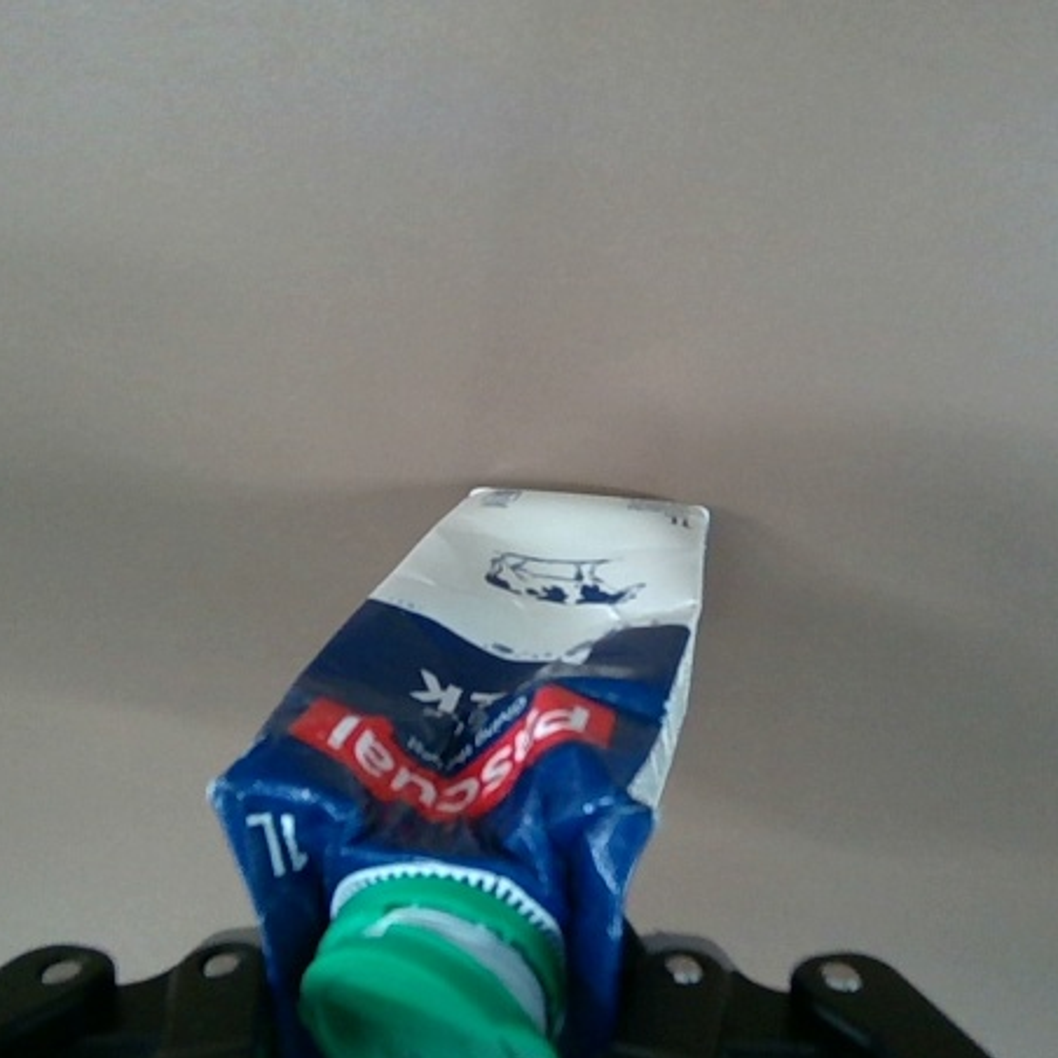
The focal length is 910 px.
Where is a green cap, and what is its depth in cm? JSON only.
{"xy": [431, 988], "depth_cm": 9.2}
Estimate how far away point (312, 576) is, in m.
0.307
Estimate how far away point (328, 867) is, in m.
0.107
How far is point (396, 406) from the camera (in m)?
0.283
